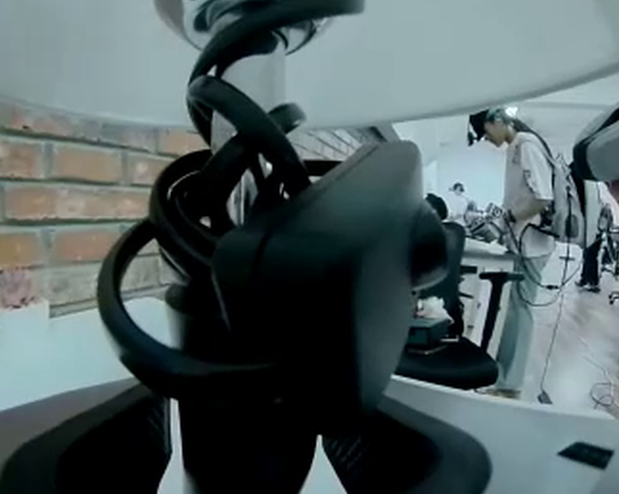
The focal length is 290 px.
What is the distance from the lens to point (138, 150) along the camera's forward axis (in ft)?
1.31

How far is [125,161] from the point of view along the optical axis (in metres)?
0.38

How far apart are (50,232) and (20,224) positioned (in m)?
0.04

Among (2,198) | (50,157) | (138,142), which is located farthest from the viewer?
(138,142)

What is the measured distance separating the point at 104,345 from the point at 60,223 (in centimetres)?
18.2

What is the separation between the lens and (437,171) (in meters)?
3.14

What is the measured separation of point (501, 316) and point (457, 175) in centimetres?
202.7

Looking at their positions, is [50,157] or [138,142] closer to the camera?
[50,157]

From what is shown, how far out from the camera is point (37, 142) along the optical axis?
0.833 feet

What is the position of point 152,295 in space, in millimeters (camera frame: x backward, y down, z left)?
(-452, 89, 271)

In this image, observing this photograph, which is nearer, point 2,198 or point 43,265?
point 2,198

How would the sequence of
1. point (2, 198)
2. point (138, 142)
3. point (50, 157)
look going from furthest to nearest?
1. point (138, 142)
2. point (50, 157)
3. point (2, 198)

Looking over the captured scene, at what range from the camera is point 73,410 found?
0.06 meters

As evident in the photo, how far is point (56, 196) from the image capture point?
0.29 metres

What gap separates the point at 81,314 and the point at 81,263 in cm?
7.6

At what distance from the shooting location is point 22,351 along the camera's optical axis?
0.672 feet

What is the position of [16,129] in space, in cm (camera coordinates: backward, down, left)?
(-22.5, -14.8, 35.4)

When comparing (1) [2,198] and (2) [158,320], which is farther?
(2) [158,320]

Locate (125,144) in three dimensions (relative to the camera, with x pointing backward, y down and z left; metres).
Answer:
(-0.376, -0.163, 0.283)

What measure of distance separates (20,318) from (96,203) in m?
0.20

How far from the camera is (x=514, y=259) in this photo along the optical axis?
1.36m

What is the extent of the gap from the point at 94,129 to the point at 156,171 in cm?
12.8

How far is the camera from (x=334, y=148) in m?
1.16
